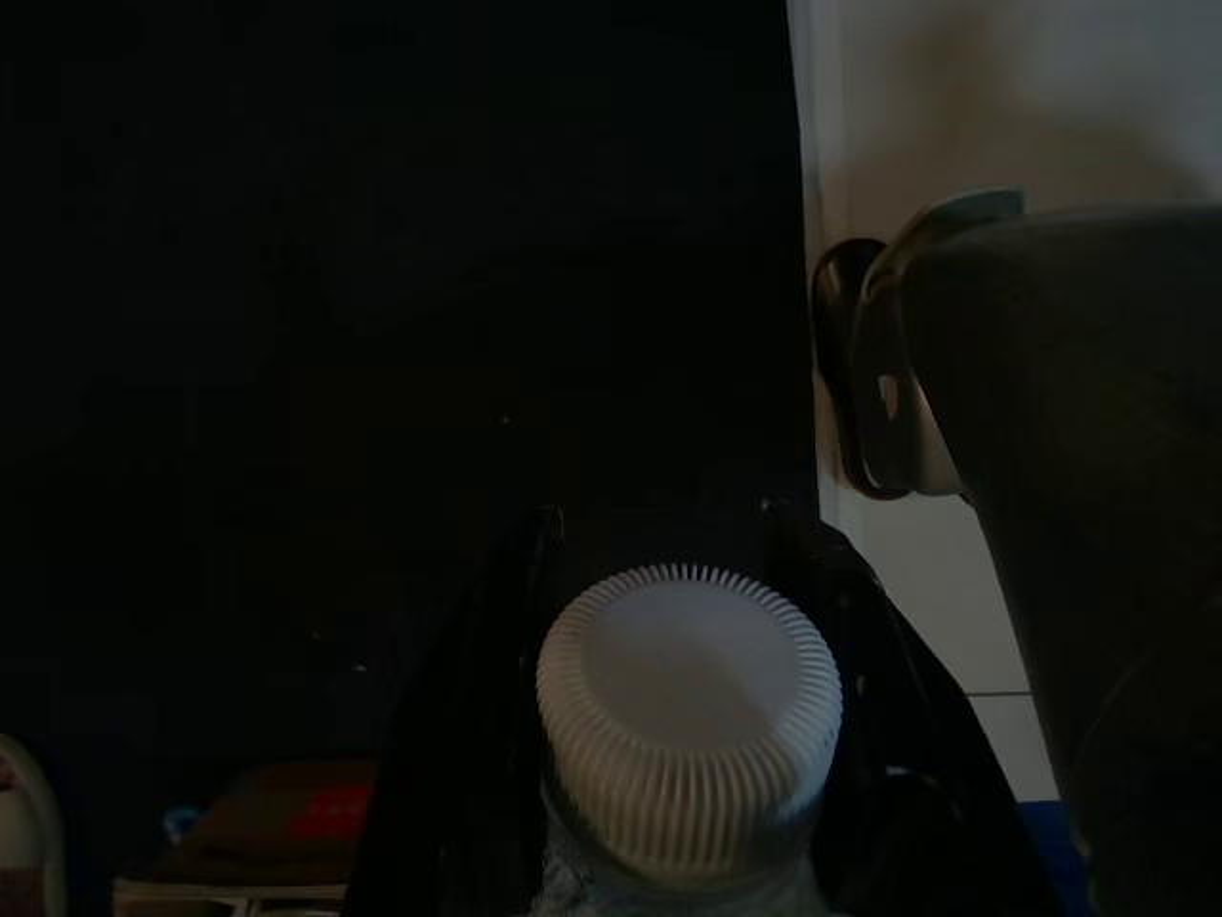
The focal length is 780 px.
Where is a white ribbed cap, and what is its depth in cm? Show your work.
Location: (690, 688)
Edge pixels: (655, 568), (738, 874)
Apparent size = √((738 - 655)² + (874 - 568)²) = 317 px
Physical size ≈ 2.8 cm
Distance from the camera = focal length × physical size / apparent size = 780 × 2.8 / 317 = 6.9 cm
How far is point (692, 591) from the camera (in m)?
0.075
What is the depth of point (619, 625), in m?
0.071
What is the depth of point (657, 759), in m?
0.062
